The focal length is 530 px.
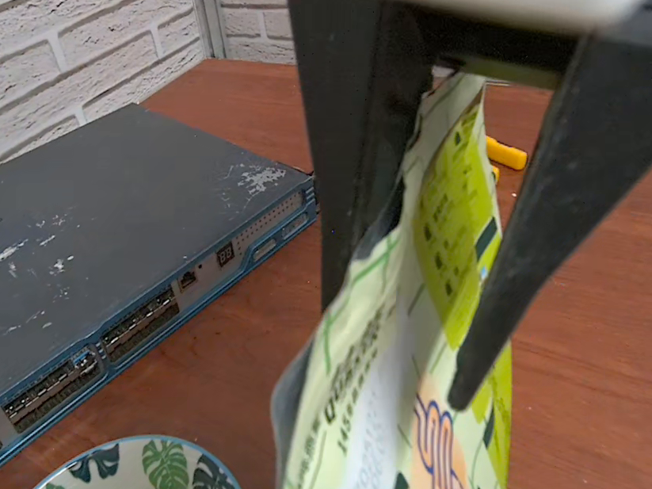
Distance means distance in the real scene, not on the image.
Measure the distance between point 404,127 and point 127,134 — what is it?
49.6 centimetres

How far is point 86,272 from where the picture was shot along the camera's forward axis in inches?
14.87

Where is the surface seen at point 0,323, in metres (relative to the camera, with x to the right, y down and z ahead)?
(-0.219, 0.049, 0.347)

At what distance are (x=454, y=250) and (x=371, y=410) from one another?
0.050 m

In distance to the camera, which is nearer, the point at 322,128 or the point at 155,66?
the point at 322,128

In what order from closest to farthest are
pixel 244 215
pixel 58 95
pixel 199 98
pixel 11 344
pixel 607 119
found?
pixel 607 119 → pixel 11 344 → pixel 244 215 → pixel 58 95 → pixel 199 98

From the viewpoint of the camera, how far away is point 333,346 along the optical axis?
96 millimetres

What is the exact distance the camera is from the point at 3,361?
0.321 m

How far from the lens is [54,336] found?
1.095ft

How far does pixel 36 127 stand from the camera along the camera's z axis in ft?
2.032

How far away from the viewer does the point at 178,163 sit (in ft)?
1.589

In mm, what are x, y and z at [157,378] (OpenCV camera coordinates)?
(-114, 83, 355)

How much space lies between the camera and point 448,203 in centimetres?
13.6

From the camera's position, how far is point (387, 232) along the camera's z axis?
4.61 inches

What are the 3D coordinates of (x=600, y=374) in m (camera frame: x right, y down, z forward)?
(0.163, 0.072, 0.338)

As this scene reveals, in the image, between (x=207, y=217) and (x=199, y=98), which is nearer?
(x=207, y=217)

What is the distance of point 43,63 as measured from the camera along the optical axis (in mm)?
606

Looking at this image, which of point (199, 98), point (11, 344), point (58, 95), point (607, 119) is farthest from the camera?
point (199, 98)

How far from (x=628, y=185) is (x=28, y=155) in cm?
57.4

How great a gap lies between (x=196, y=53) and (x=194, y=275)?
0.546 meters

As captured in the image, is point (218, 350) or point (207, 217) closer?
point (218, 350)

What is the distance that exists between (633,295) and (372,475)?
1.119 ft

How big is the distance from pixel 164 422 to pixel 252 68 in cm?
56.4
